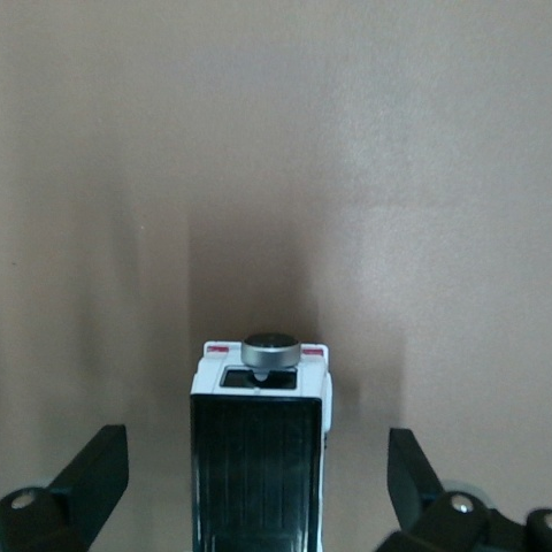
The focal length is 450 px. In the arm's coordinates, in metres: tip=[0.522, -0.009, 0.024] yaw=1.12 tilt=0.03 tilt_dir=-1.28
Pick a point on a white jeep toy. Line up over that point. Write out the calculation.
White jeep toy: at (260, 450)
Spot straight below the gripper: (262, 439)
Gap right in the picture ≈ 0.001 m
Gap up in the picture ≈ 0.006 m (as if seen from straight overhead; perspective puts the point's pixel below the landing spot)
Picture right, in the arm's axes = (cos(yaw), sin(yaw)) = (cos(1.12), sin(1.12)) = (0.436, 0.900)
Picture up, in the arm's axes = (-sin(yaw), cos(yaw)) = (-0.900, 0.436)
Move = gap right × picture right + gap up × picture up = 0.001 × (0.436, 0.900) + 0.006 × (-0.900, 0.436) = (-0.005, 0.004) m
Target = tip + move = (0.522, -0.009) + (-0.005, 0.004) = (0.517, -0.005) m
Length of the move = √((-0.005)² + 0.004²) = 0.006 m
Lined up before the move (within 0.02 m)? 0.006 < 0.02, so yes
